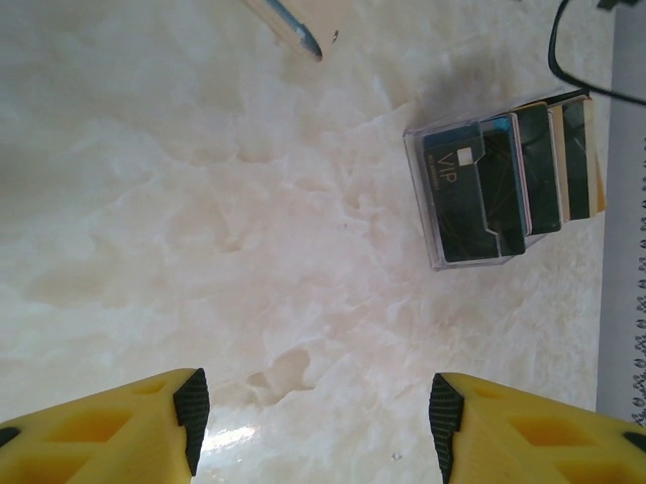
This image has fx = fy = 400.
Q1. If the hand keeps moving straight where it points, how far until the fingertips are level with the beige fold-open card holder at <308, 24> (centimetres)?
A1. I'd say 17.7 centimetres.

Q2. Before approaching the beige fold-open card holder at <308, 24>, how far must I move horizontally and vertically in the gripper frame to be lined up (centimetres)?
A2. Move 0.7 centimetres to the left and 8.6 centimetres up.

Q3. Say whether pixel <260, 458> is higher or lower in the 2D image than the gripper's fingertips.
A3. In the 2D image, pixel <260, 458> appears lower than the gripper's fingertips.

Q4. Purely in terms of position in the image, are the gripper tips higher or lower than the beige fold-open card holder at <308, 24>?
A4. In the image, the gripper tips appear lower than the beige fold-open card holder at <308, 24>.

